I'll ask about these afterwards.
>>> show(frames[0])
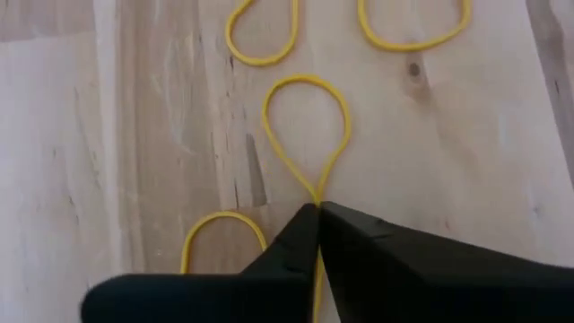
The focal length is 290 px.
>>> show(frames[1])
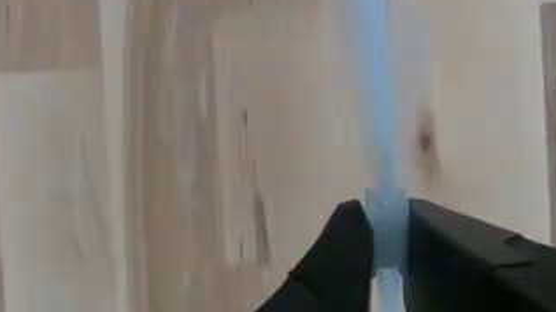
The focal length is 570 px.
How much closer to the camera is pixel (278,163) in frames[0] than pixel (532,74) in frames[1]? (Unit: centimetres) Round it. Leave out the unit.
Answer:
12
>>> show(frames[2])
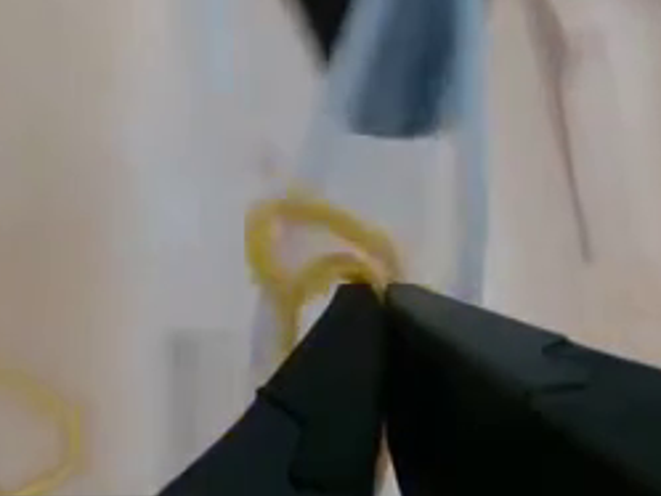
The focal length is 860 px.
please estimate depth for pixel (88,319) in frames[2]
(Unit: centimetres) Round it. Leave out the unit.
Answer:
25
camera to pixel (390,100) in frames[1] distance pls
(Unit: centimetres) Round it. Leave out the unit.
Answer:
23
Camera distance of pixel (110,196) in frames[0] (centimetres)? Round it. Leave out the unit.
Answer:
10
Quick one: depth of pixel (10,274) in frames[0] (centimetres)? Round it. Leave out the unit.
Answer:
10
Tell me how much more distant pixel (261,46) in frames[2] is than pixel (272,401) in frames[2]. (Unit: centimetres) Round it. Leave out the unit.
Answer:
23
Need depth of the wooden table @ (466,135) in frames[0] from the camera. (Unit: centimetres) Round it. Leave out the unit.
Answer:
10
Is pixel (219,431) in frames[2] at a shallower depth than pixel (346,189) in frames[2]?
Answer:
yes
